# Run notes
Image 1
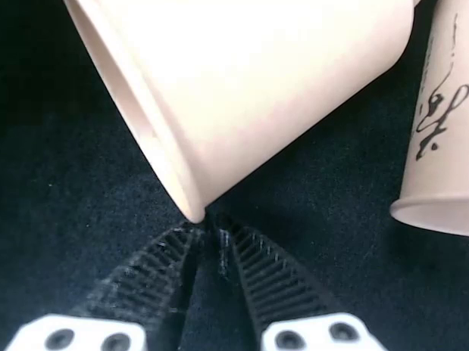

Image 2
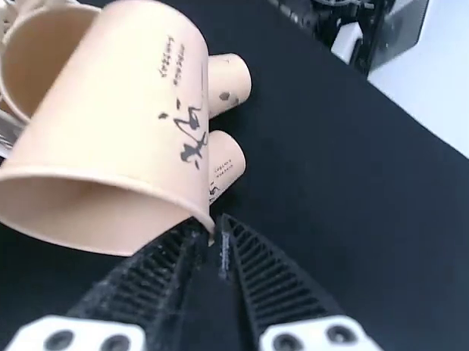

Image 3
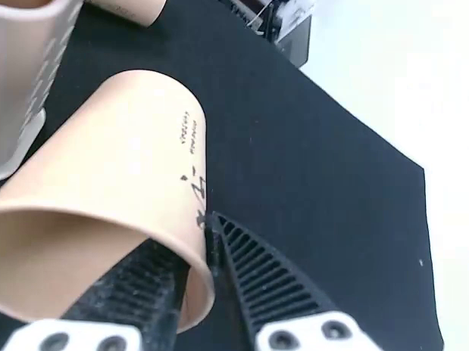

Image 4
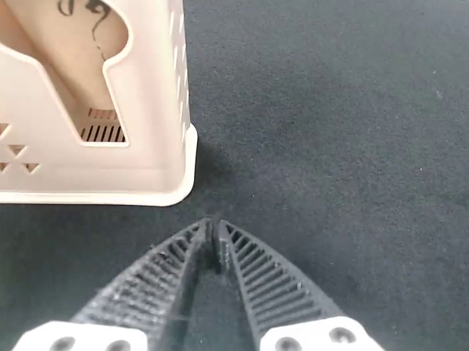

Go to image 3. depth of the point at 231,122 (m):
0.376
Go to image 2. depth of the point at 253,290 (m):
0.094
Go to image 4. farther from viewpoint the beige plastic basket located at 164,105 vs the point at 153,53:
beige plastic basket located at 164,105
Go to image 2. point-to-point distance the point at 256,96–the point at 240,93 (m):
0.061
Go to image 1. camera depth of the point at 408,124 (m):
0.163
